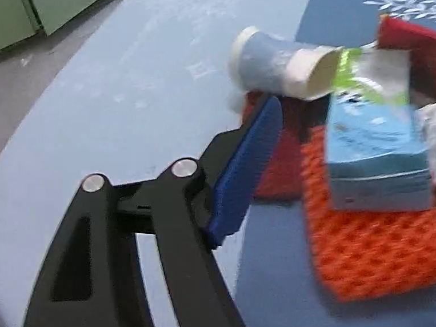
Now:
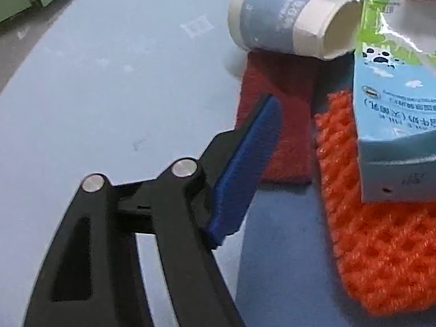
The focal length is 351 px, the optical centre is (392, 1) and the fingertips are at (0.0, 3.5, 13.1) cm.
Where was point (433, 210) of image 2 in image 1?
[388, 218]
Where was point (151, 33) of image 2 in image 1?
[159, 73]
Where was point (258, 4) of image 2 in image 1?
[254, 54]
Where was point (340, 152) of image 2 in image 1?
[319, 173]
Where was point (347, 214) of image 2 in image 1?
[322, 220]
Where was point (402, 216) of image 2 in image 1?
[364, 222]
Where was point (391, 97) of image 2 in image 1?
[358, 131]
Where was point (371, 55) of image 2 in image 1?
[344, 97]
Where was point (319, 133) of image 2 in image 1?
[304, 159]
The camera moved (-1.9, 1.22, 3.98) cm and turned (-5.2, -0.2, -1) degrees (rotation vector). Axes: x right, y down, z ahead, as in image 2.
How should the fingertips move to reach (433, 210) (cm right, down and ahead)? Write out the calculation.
Same point in image 1: (388, 218)
Lens distortion: too large to triangulate
Depth by eye ~ 11.5 cm
Right of the camera ~ 1.5 cm
Down from the camera ~ 7.8 cm
Offset = (right, down, depth) - fingertips = (1.5, 7.8, 11.5) - (0.0, 3.5, 13.1) = (1.5, 4.3, -1.6) cm
Between the fingers? no
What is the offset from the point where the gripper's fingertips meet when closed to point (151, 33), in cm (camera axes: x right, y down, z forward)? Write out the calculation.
Same point in image 1: (159, 73)
Lens distortion: too large to triangulate
Depth by eye ~ 22.9 cm
Right of the camera ~ -19.1 cm
Down from the camera ~ 2.5 cm
Offset = (right, down, depth) - fingertips = (-19.1, 2.5, 22.9) - (0.0, 3.5, 13.1) = (-19.1, -1.0, 9.8) cm
Between the fingers? no
